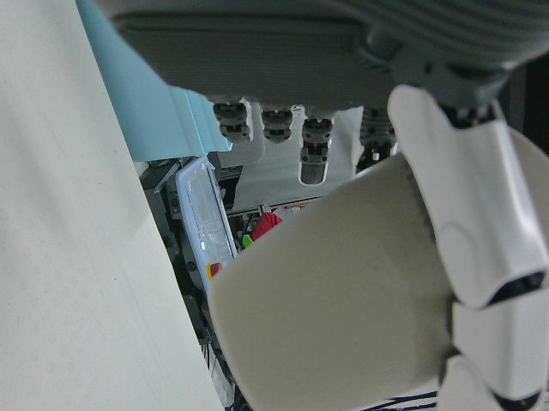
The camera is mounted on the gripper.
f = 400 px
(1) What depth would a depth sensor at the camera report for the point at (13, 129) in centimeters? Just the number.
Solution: 30.4
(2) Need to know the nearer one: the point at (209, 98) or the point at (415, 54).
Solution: point at (415, 54)
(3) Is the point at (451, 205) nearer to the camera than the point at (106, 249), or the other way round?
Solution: point at (451, 205)
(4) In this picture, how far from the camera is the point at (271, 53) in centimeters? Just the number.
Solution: 8.1
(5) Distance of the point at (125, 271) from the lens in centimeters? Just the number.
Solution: 42.9
